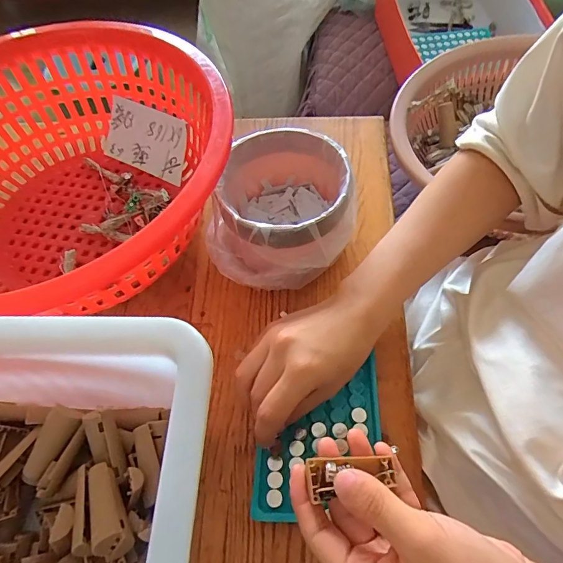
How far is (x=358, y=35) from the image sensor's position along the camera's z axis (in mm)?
741

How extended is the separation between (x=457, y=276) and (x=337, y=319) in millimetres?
161

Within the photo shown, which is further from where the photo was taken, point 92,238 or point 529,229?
point 92,238

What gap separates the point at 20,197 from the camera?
453 millimetres

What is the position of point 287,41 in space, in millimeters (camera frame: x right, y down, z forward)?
(11, -436, 750)

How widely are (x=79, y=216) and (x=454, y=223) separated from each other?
0.369 meters

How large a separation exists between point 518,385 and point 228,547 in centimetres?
22.7

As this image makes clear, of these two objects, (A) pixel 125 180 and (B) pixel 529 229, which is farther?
(A) pixel 125 180

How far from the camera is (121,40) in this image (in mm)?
412

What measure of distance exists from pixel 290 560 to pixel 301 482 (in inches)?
3.83

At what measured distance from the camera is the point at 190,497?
0.634 ft

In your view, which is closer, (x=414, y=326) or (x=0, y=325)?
(x=0, y=325)

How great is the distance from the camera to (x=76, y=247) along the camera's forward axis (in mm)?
414

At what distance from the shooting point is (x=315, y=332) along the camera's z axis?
0.291 m

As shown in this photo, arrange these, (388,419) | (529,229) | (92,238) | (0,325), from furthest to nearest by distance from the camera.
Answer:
(92,238) > (529,229) > (388,419) > (0,325)

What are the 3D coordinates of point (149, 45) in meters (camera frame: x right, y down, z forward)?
(-0.129, -0.230, 0.402)

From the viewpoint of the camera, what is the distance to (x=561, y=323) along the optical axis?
256 millimetres

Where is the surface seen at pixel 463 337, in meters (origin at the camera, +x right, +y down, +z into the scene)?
(0.149, 0.046, 0.336)

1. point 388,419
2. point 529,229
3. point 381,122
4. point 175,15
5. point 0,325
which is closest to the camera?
point 0,325

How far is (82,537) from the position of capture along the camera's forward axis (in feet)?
0.763

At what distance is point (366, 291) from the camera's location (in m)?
0.312

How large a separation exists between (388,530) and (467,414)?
0.486 feet

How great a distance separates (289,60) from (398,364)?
666mm
